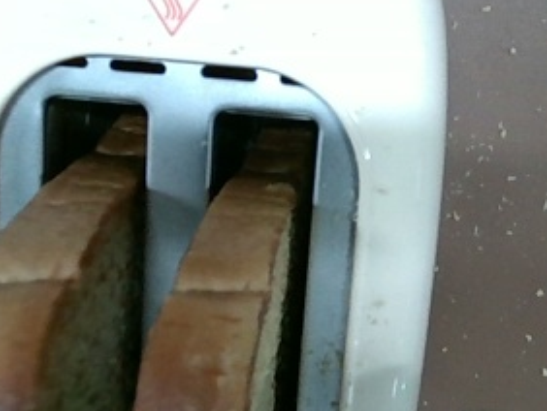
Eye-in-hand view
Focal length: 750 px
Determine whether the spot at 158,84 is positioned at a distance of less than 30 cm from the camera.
yes
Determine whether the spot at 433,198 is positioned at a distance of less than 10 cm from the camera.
no
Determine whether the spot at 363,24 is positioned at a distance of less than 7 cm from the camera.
no
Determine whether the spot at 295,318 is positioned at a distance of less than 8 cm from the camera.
no
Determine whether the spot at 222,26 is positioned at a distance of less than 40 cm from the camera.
yes
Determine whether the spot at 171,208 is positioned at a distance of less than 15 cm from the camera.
no
